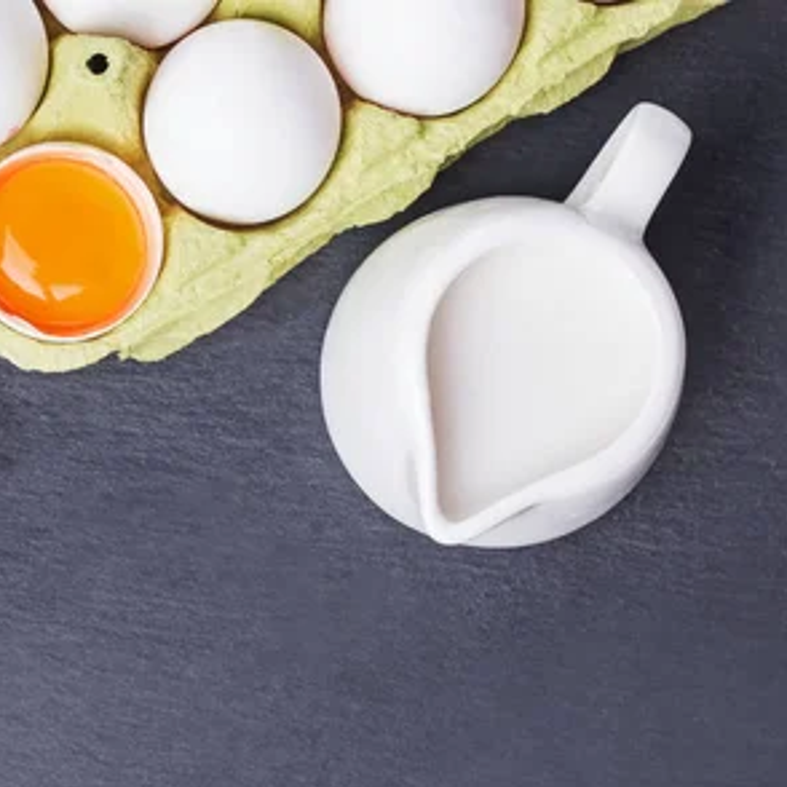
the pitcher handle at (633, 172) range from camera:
21.4 inches
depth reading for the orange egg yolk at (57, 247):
22.4 inches
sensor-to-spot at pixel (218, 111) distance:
21.5 inches
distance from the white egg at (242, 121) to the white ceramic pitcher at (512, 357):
3.1 inches
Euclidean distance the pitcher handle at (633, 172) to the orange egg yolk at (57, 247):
5.0 inches
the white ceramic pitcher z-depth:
21.9 inches
